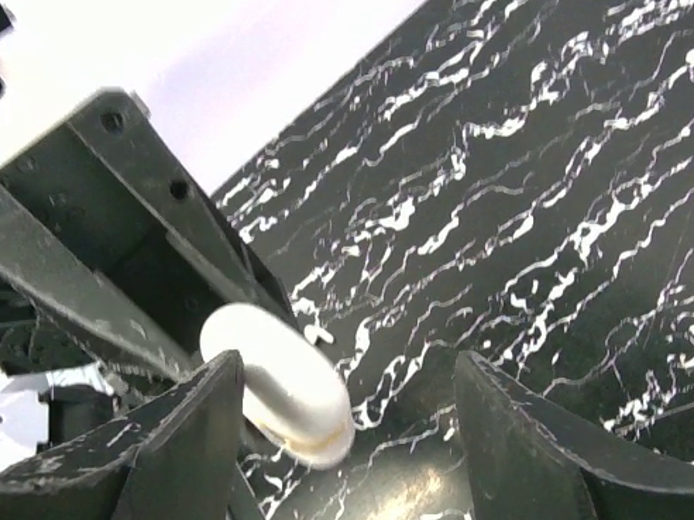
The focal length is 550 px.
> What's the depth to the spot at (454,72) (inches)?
26 in
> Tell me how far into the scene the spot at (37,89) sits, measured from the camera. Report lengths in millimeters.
201 mm
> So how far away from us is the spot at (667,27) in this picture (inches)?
22 in
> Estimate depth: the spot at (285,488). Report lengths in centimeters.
50 cm
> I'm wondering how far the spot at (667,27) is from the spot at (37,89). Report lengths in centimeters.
60 cm
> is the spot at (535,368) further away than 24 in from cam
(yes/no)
no
